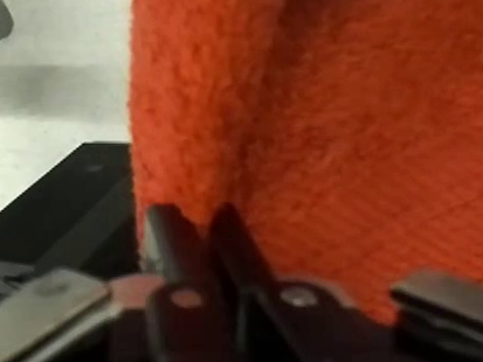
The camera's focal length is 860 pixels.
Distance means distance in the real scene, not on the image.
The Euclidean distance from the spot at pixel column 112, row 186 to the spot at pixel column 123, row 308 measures 1.23 meters.
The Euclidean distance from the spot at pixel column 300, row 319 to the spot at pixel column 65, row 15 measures 1.40 meters.
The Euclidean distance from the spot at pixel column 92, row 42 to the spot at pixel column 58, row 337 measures 1.39 meters.
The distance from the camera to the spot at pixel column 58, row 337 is 0.11 meters.
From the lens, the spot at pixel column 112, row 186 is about 1.34 meters away.
